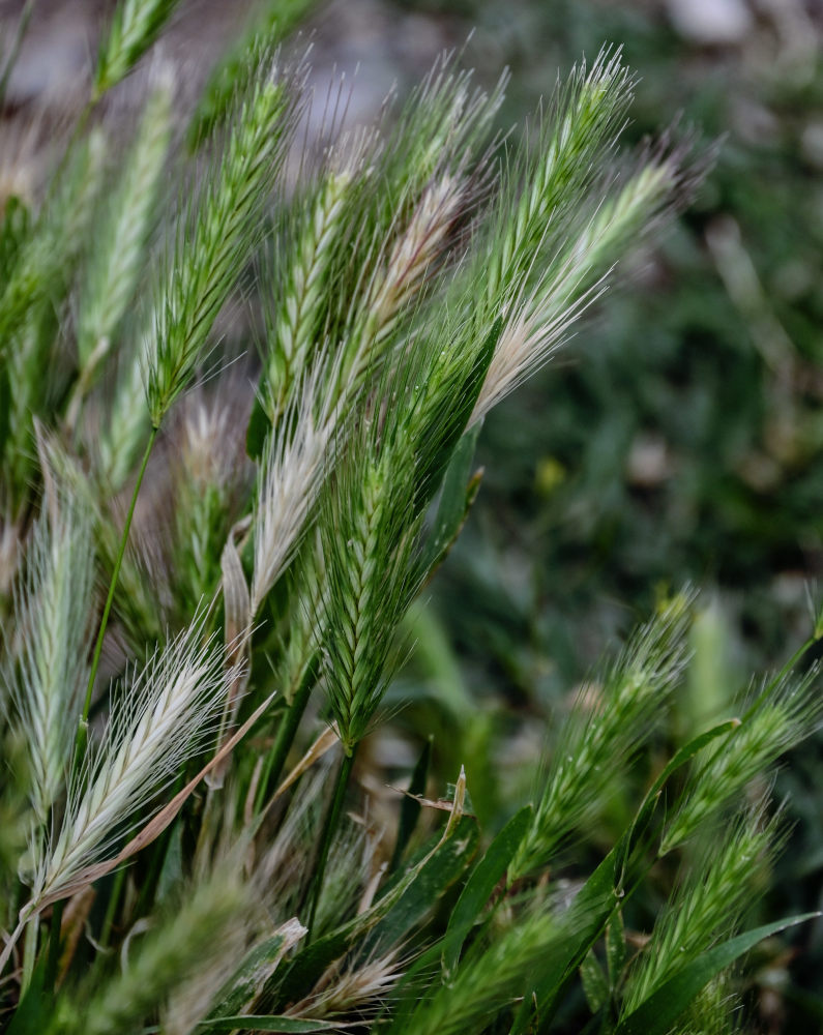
Q1. For this image, determine the depth of the wild barley ear at (x=218, y=235). Reply in plain English.
A1. Measured from the camera, the wild barley ear at (x=218, y=235) is 14.4 in away.

Q2. How long is the wild barley ear at (x=218, y=235) please? Reply in plain English.
A2. The span of the wild barley ear at (x=218, y=235) along its longest direction is 3.2 in.

Q3. How much jaw opening does the green leaf at (x=384, y=910) require? Reply in plain English.
A3. In reality, the green leaf at (x=384, y=910) is 0.4 in wide.

Q4. How wide is the wild barley ear at (x=218, y=235) from the gripper's point of view? Reply in plain English.
A4. Width-wise, the wild barley ear at (x=218, y=235) comes in at 0.7 in.

